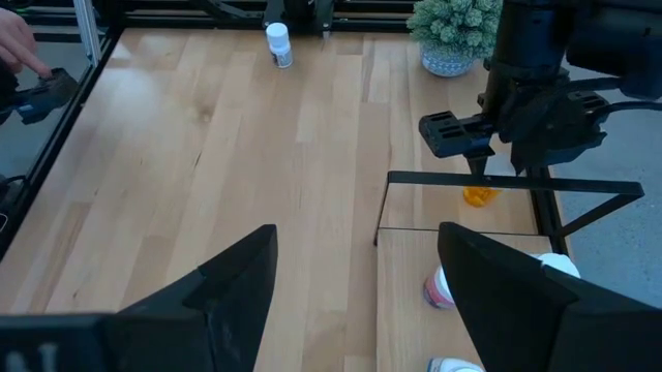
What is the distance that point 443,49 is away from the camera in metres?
0.49

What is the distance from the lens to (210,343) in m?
0.06

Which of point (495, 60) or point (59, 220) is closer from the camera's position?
point (495, 60)

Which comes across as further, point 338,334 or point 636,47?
point 338,334

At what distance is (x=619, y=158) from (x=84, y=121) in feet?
6.03

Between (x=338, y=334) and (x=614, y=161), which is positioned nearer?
(x=338, y=334)

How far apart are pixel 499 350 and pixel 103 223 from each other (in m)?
0.53

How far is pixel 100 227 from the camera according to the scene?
466mm

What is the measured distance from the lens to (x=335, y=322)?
39.5 cm

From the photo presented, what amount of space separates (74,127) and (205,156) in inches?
9.47

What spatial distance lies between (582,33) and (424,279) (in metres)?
0.26

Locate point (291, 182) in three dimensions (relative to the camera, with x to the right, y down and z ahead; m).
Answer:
(-0.055, -0.004, 0.484)

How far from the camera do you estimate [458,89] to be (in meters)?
0.55

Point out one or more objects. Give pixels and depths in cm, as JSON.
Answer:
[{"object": "table", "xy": [229, 177], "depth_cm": 49.3}, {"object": "orange bottle", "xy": [476, 194], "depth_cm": 44.3}]

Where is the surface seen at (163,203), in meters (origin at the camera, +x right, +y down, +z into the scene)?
(-0.236, 0.026, 0.478)

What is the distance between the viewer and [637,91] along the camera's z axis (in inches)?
9.10

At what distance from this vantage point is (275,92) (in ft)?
1.85

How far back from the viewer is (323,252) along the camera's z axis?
1.426 feet
